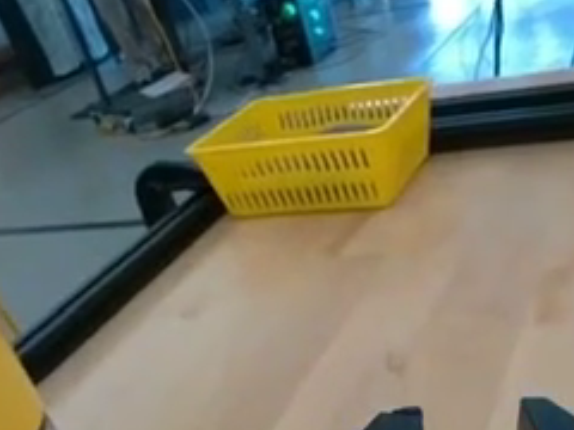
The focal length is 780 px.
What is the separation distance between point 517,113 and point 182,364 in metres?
0.30

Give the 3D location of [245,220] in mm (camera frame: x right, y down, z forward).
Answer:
(-28, 5, 561)

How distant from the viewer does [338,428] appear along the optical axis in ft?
1.02

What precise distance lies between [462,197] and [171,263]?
0.20 meters

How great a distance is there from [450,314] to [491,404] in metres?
0.07

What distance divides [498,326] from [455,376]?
39mm

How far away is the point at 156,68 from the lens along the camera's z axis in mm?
4669

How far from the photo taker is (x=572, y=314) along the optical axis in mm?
334

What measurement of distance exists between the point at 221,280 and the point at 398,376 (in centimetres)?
17.4

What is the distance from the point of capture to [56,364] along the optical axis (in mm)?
440

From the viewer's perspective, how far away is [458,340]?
1.130ft

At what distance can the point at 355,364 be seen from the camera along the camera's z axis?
0.35 meters

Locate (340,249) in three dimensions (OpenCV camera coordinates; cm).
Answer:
(3.4, 2.2, 47.2)

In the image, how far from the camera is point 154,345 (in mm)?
430

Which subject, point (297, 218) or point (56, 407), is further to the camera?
point (297, 218)

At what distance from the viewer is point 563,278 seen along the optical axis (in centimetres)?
36.4

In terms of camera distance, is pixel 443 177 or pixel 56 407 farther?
pixel 443 177

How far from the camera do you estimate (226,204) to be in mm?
564

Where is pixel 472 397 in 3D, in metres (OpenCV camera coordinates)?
(0.075, 0.074, 0.303)

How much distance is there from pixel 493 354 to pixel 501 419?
0.04 m
